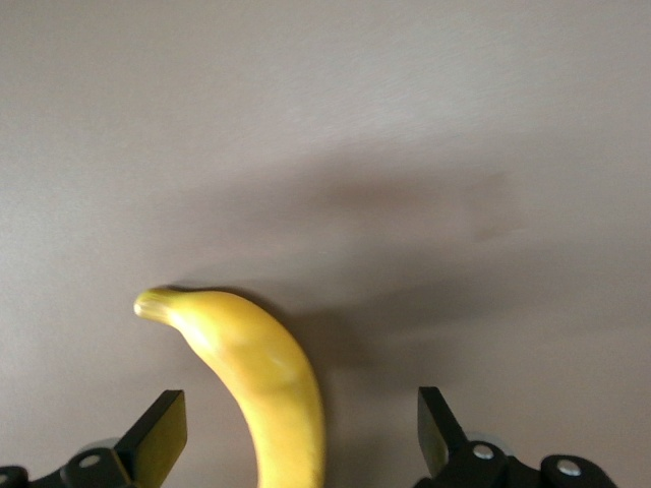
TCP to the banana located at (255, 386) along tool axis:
0.030 m
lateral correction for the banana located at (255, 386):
left
